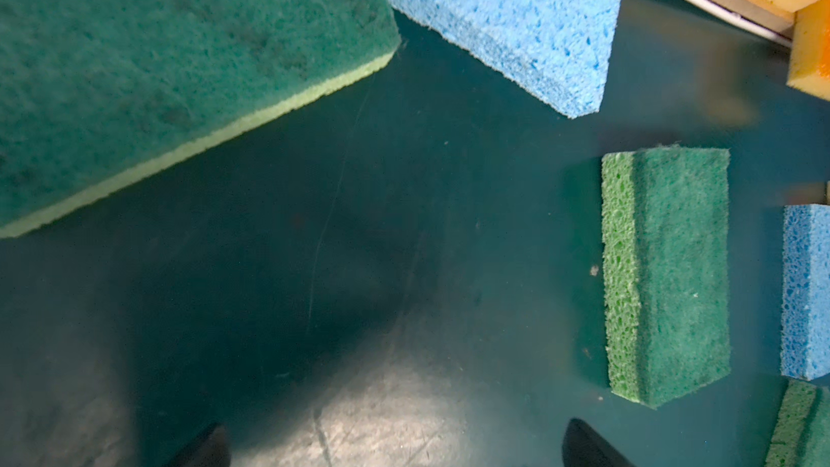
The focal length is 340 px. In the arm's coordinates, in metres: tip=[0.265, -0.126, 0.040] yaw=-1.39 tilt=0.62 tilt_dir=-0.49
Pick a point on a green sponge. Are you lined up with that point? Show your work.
Green sponge: at (663, 186)
Spot straight below the gripper: (363, 379)
Error right in the image ~ 0.135 m
Error up in the image ~ 0.069 m
Image right, in the arm's axes = (cos(yaw), sin(yaw)) = (cos(-1.39), sin(-1.39)) = (0.180, -0.984)
Image up, in the arm's axes = (-sin(yaw), cos(yaw)) = (0.984, 0.180)
Move = error right * image right + error up * image up = 0.135 * (0.180, -0.984) + 0.069 * (0.984, 0.180) = (0.092, -0.120) m
Goal = tip + move = (0.265, -0.126) + (0.092, -0.120) = (0.357, -0.246) m
Distance to move = sqrt(0.092**2 + (-0.120)**2) = 0.151 m
Lined up (within 0.02 m)? 0.151 >= 0.02, so no
